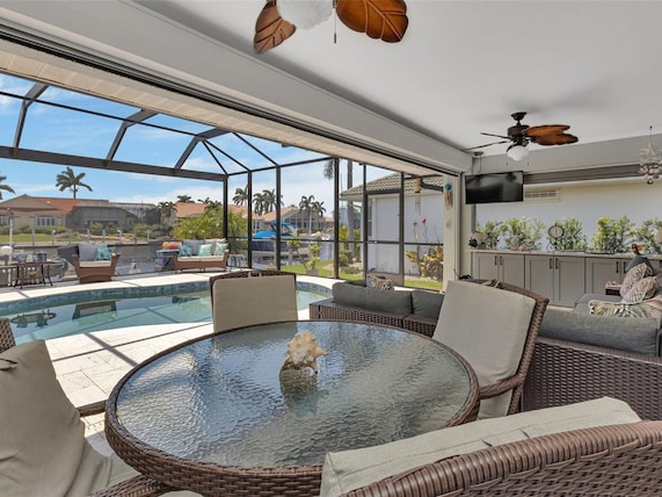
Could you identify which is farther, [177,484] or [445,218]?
[445,218]

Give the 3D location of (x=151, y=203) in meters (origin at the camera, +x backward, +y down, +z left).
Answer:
(-9.92, -1.25, 5.01)

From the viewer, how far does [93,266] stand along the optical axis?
8048 millimetres

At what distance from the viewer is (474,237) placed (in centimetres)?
691

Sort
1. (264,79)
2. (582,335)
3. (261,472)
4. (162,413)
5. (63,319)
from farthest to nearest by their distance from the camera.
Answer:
(63,319)
(264,79)
(582,335)
(162,413)
(261,472)

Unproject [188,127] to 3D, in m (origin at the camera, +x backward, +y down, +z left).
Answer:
(-7.43, -2.53, 2.98)

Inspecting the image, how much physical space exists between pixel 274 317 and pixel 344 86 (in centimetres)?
251

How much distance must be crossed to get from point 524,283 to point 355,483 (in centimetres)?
675

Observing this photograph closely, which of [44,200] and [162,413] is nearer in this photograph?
[162,413]

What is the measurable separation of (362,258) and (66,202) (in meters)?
7.14

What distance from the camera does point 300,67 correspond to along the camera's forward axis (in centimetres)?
321

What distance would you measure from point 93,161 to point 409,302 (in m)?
8.36

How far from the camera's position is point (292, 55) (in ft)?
9.72

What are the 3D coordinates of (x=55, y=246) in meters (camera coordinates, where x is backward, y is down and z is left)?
(-8.43, -0.04, 6.54)

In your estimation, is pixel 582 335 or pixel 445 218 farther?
pixel 445 218

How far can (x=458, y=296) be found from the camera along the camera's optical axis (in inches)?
79.5

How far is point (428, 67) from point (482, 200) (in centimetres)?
420

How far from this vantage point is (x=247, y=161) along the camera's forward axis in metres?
9.44

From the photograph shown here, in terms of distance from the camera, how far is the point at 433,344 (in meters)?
1.78

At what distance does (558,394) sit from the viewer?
6.15ft

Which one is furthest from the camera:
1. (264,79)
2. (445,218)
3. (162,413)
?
(445,218)

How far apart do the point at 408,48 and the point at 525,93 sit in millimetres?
1773

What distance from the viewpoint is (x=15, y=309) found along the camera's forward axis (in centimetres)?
588
